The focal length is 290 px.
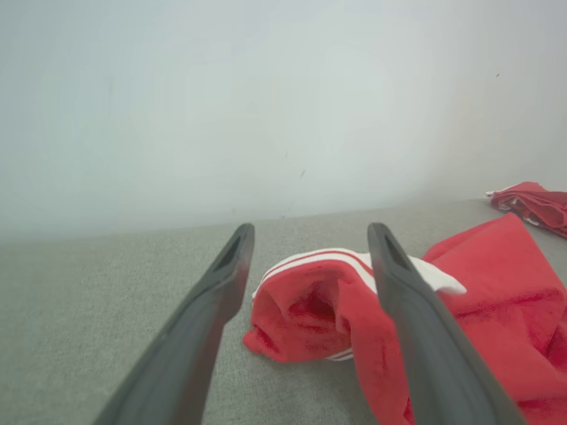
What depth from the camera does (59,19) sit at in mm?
340

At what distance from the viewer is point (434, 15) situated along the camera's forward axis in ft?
1.469

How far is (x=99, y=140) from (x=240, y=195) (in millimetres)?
214

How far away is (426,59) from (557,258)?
0.375 metres

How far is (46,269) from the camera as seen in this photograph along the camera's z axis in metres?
0.273

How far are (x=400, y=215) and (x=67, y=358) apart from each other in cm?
39.9

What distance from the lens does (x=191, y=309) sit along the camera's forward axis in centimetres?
7.2

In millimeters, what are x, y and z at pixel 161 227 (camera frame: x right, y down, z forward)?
(-202, 25, 492)

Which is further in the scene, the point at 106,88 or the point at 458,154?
the point at 458,154

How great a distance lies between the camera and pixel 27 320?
21.9cm

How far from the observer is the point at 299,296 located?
16.8 cm

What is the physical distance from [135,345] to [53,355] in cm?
5.2

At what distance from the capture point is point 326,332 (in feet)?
0.573

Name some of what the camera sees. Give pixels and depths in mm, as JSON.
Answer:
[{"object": "garment", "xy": [306, 306], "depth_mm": 175}]

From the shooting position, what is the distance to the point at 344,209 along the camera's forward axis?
586 millimetres

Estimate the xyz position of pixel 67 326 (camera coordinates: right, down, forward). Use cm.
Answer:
(-16.0, 8.5, 21.6)

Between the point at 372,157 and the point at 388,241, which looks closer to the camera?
the point at 388,241

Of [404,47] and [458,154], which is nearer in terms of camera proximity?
[404,47]
